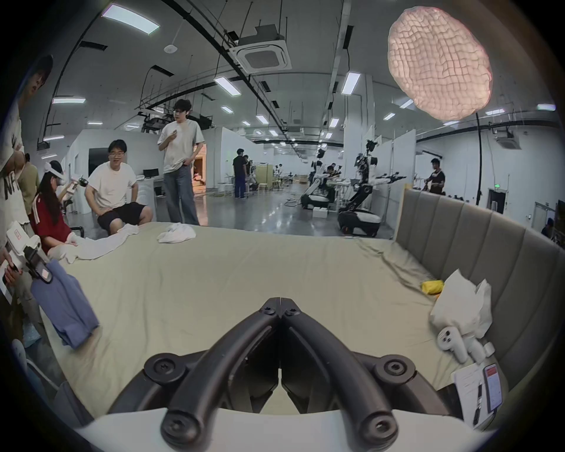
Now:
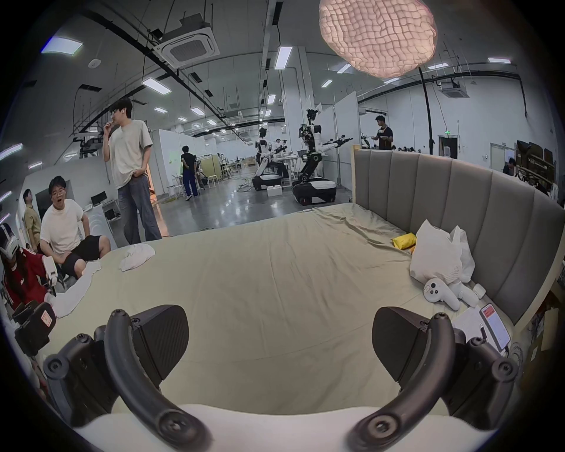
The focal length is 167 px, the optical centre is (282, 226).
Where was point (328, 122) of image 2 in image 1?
[385, 156]
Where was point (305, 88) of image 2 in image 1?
[368, 117]
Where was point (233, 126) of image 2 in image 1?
[293, 141]
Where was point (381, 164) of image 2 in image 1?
[427, 206]
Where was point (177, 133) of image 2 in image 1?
[238, 135]
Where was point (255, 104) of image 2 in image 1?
[318, 124]
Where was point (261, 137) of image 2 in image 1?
[318, 158]
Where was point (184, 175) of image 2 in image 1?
[236, 176]
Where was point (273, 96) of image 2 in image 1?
[336, 120]
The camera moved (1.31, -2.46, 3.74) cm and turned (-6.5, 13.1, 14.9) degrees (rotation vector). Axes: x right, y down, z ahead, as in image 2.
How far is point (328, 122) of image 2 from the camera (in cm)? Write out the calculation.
Match in image 1: (385, 156)
Lens distortion: too large to triangulate
Depth ≈ 307.4 cm
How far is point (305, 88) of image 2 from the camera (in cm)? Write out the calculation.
Match in image 1: (368, 117)
Lens distortion: too large to triangulate
Depth ≈ 450.3 cm
